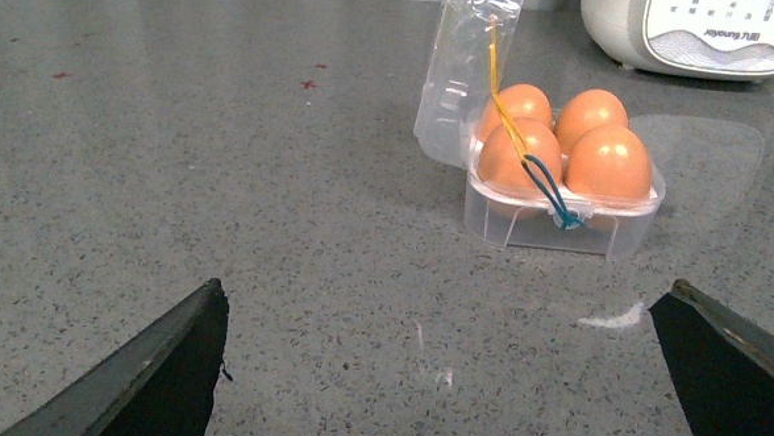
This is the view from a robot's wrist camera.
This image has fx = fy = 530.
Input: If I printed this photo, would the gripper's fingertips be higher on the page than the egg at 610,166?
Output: No.
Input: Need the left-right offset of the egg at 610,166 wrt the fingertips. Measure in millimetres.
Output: 93 millimetres right.
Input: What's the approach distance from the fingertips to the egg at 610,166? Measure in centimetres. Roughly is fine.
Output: 14 centimetres.
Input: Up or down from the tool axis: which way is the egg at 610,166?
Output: Down.
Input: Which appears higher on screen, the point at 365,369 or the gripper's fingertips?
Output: The gripper's fingertips.
